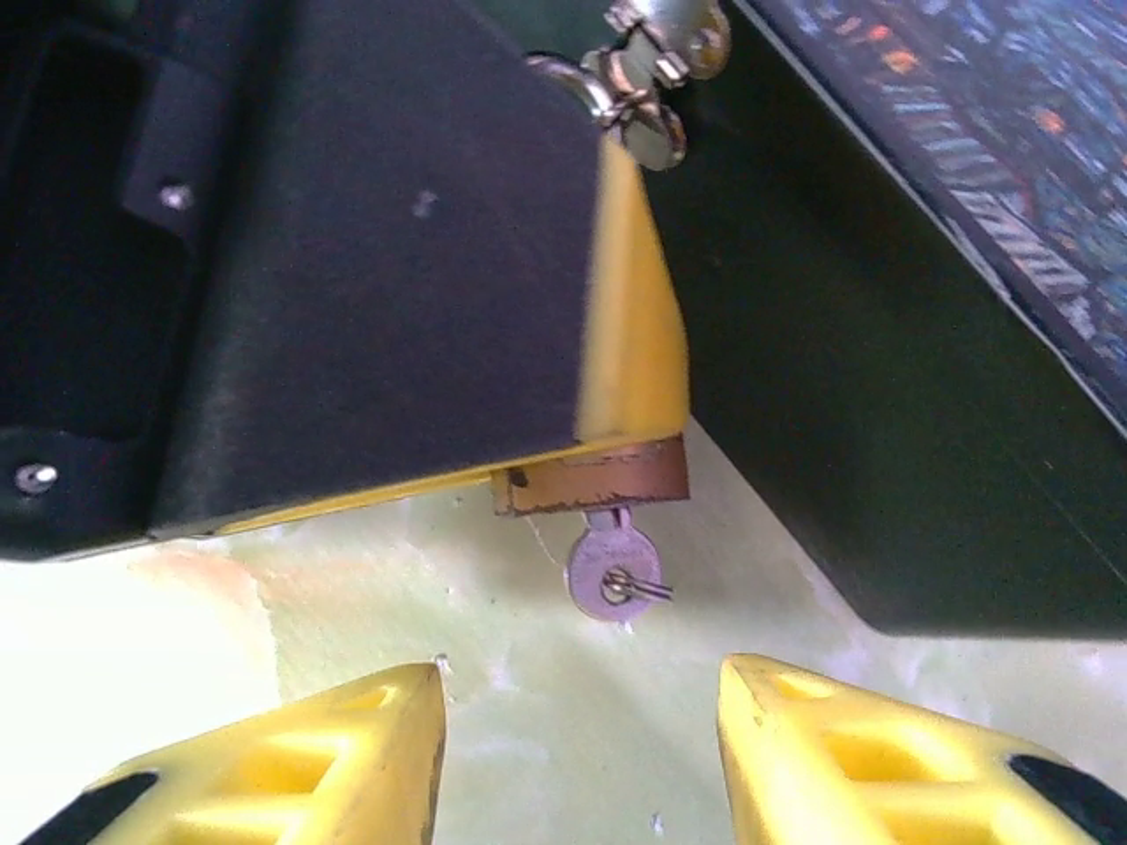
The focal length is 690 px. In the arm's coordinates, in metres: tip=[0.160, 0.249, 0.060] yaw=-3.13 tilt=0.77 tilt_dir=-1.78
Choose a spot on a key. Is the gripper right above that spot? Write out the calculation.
Key: at (613, 571)
Going straight down, the gripper lands at: (531, 677)
Offset right in the image ≈ 0.006 m
Offset up in the image ≈ 0.017 m
Image right, in the arm's axes = (cos(yaw), sin(yaw)) = (cos(-3.13), sin(-3.13)) = (-1.000, -0.012)
Image up, in the arm's axes = (-sin(yaw), cos(yaw)) = (0.012, -1.000)
Move = offset right · image right + offset up · image up = 0.006 · (-1.000, -0.012) + 0.017 · (0.012, -1.000) = (-0.006, -0.017) m
Target = tip + move = (0.160, 0.249) + (-0.006, -0.017) = (0.154, 0.232) m
Distance to move = √((-0.006)² + (-0.017)²) = 0.018 m
Lined up (within 0.02 m)? 0.018 < 0.02, so yes
